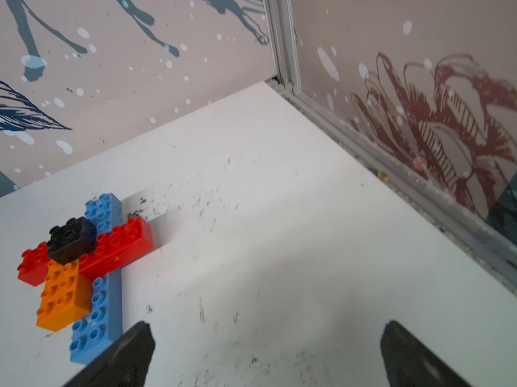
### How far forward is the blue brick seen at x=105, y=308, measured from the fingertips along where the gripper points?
3.3 in

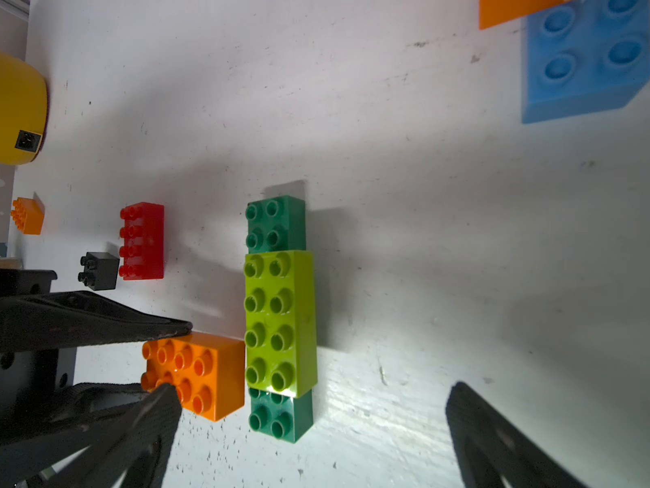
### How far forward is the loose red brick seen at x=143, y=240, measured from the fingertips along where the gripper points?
5.8 in

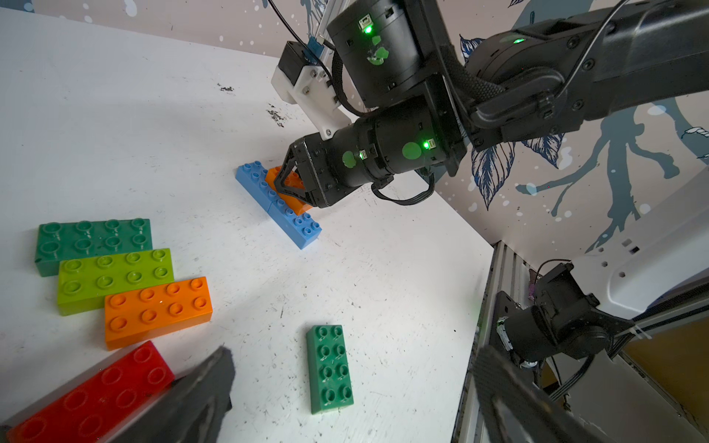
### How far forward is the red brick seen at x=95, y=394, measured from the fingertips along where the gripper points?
0.9 in

